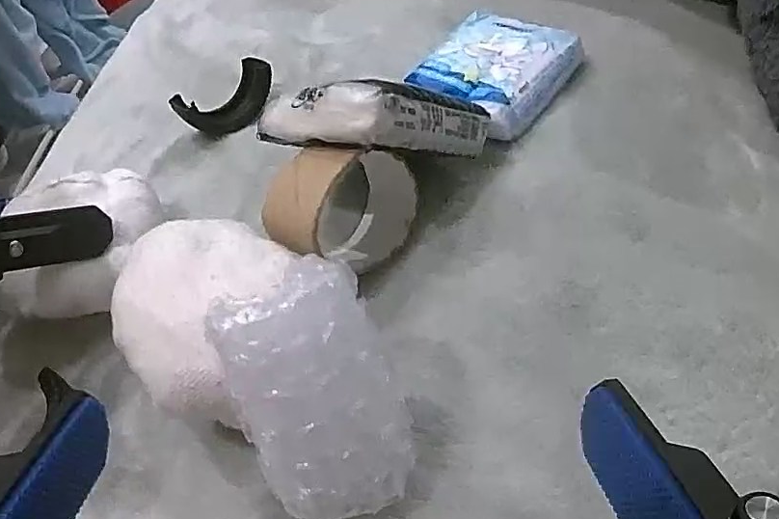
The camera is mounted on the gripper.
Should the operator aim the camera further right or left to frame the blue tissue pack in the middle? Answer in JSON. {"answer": "right"}
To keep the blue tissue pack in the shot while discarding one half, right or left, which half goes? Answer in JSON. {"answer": "left"}
